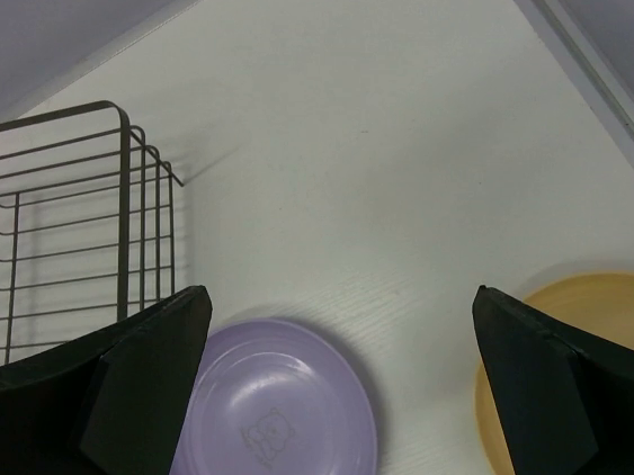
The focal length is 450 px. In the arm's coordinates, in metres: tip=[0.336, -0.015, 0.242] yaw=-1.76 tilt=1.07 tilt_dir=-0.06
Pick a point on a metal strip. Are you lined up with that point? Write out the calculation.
Metal strip: pixel (613, 90)
Spot straight below the gripper: (408, 314)
Offset right in the image ≈ 0.182 m
Offset up in the image ≈ 0.190 m
Image right, in the arm's axes = (cos(yaw), sin(yaw)) = (cos(-1.76), sin(-1.76)) = (-0.188, -0.982)
Image up, in the arm's axes = (-sin(yaw), cos(yaw)) = (0.982, -0.188)
Move = offset right × image right + offset up × image up = 0.182 × (-0.188, -0.982) + 0.190 × (0.982, -0.188) = (0.152, -0.214) m
New position = tip + move = (0.336, -0.015) + (0.152, -0.214) = (0.488, -0.229) m
Distance to move = √(0.152² + (-0.214)²) = 0.262 m
Lined up (within 0.02 m)? 0.262 ≥ 0.02, so no
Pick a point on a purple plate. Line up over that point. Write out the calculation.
Purple plate: pixel (280, 417)
Spot straight below the gripper: (408, 314)
Offset right in the image ≈ -0.112 m
Offset up in the image ≈ -0.089 m
Image right, in the arm's axes = (cos(yaw), sin(yaw)) = (cos(-1.76), sin(-1.76)) = (-0.188, -0.982)
Image up, in the arm's axes = (-sin(yaw), cos(yaw)) = (0.982, -0.188)
Move = offset right × image right + offset up × image up = -0.112 × (-0.188, -0.982) + (-0.089) × (0.982, -0.188) = (-0.066, 0.127) m
New position = tip + move = (0.336, -0.015) + (-0.066, 0.127) = (0.270, 0.112) m
Distance to move = √((-0.066)² + 0.127²) = 0.143 m
Already lined up (within 0.02 m)? 0.143 ≥ 0.02, so no
